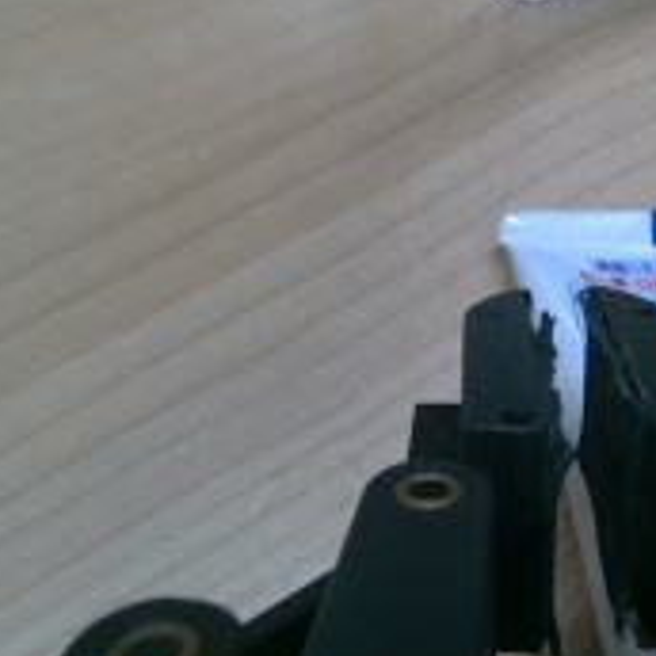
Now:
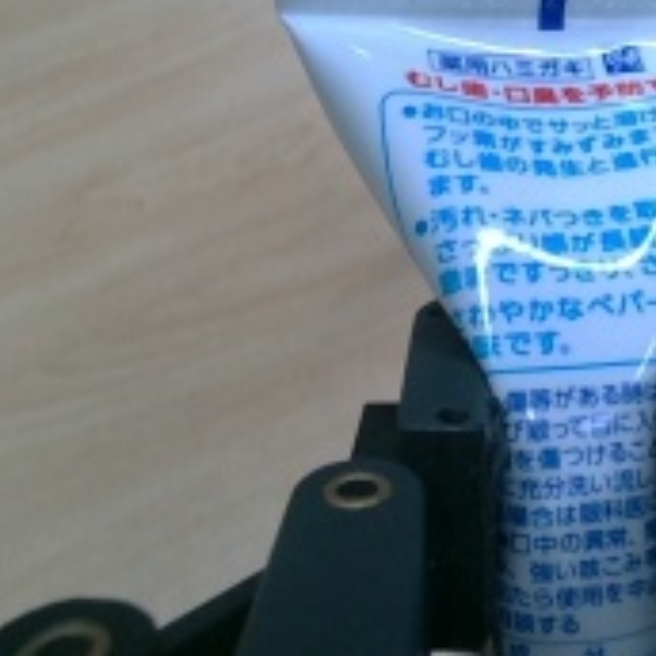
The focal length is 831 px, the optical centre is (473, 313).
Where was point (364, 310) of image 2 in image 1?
out of view
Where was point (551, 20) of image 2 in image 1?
moved
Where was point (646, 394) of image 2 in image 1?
moved
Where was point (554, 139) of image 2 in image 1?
moved
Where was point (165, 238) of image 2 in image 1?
out of view
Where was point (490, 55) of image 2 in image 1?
moved
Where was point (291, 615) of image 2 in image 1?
on the gripper
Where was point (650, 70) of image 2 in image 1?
moved
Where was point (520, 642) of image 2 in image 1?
moved
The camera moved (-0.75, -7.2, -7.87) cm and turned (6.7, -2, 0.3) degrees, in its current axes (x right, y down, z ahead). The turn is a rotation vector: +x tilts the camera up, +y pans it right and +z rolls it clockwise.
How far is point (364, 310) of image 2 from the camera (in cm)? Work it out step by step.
Match in image 1: out of view, so can't triangulate
Estimated depth ≈ 29.3 cm
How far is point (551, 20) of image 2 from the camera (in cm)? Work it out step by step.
Match in image 1: it moved, so can't triangulate
Estimated depth ≈ 10.1 cm
